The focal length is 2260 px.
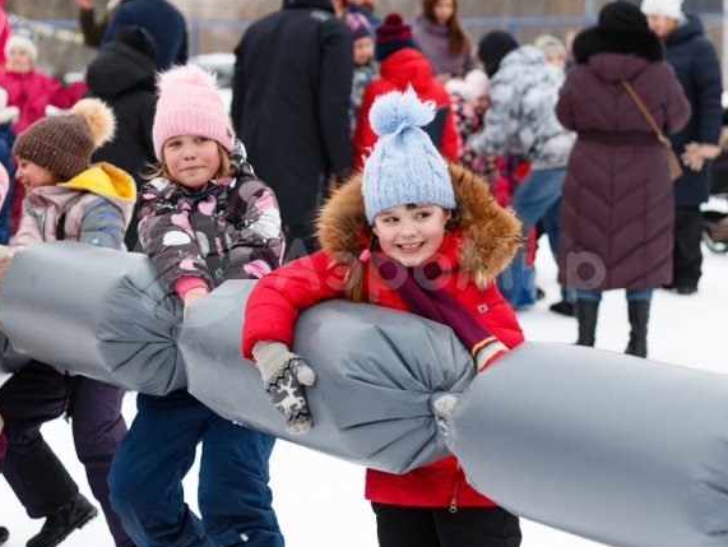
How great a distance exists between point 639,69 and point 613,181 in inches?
19.0

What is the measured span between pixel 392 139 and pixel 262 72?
6.10 metres

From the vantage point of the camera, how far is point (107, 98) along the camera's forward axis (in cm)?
922

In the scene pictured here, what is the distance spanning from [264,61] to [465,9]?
35.4m

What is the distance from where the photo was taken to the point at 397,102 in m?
4.31

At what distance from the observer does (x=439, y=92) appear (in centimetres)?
1089

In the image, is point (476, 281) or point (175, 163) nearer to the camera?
point (476, 281)

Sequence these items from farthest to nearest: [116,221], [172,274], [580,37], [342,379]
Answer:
[580,37]
[116,221]
[172,274]
[342,379]

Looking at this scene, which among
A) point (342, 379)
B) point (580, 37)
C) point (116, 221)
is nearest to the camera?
point (342, 379)

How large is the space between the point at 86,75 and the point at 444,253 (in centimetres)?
525

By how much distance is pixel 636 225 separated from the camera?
9.53 metres

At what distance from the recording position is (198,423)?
16.8ft

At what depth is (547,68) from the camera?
11.5 meters

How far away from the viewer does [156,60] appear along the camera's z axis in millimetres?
9922

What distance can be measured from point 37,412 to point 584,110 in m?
4.18

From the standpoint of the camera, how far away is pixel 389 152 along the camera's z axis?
429 cm

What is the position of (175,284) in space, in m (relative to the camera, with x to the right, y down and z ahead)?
(-0.42, 0.03, 5.01)

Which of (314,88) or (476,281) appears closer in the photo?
(476,281)

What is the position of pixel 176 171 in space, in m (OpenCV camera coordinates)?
(-0.45, -0.24, 5.37)

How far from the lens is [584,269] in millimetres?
10054

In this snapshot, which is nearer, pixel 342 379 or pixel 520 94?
pixel 342 379

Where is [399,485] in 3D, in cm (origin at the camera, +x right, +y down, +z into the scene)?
(7, 40, 429)

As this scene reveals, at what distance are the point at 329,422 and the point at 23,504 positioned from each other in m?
2.43
